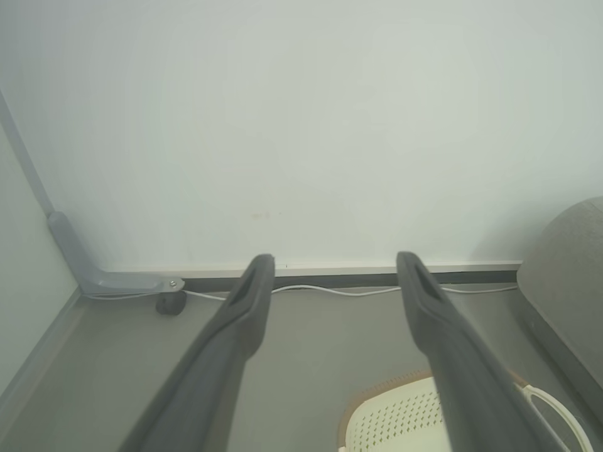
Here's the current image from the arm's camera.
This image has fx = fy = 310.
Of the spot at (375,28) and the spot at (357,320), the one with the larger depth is the spot at (357,320).
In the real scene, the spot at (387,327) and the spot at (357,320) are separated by 69mm, point to point.
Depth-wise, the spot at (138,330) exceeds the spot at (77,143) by 109mm.
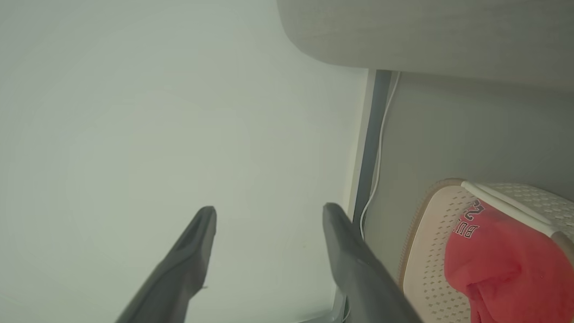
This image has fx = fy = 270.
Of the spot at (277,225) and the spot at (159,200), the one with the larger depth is the spot at (277,225).
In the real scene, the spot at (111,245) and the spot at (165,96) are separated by 426mm, point to point.
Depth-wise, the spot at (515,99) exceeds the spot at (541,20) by 323mm.
